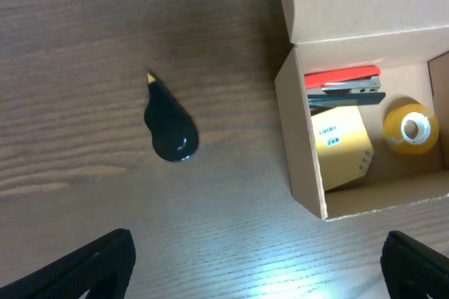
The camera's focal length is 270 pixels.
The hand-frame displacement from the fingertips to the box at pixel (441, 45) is 180 mm right, 49 mm up and 208 mm forward.
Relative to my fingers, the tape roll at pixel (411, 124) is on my right.
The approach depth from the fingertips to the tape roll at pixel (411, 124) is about 213 mm.
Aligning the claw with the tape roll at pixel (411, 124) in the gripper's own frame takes 175 mm right and 34 mm down.
